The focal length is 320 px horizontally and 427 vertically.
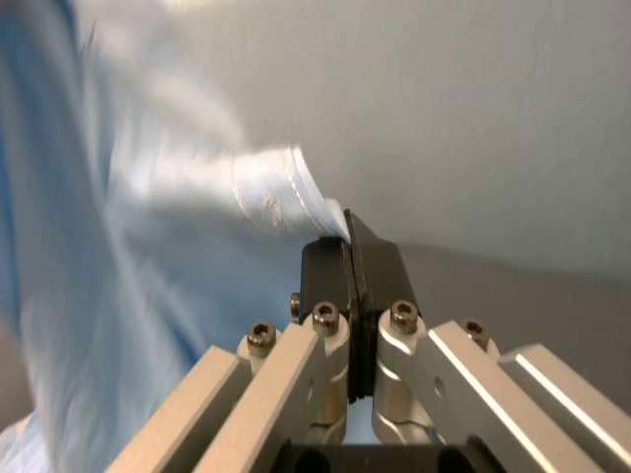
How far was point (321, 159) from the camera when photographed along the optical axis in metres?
0.582

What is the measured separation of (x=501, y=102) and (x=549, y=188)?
0.355 feet

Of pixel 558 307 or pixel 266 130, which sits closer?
pixel 558 307

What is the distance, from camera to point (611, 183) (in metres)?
0.385

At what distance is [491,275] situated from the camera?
476 mm

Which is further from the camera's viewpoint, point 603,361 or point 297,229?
point 603,361

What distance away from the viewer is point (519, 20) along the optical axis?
1.210 ft

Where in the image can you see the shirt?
(281, 192)

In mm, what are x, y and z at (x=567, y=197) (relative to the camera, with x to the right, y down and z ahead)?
(333, -38, 414)

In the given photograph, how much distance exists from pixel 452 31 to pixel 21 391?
0.701m

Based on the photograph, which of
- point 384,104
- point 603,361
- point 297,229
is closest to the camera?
point 297,229

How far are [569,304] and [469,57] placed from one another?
0.272 m

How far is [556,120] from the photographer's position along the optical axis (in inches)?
15.28

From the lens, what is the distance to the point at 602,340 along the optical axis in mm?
367

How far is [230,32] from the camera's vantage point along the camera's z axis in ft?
1.880

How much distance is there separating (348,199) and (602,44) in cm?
36.3

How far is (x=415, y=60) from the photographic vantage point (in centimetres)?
44.1

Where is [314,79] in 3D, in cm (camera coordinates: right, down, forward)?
(0.3, -19.4, 52.8)
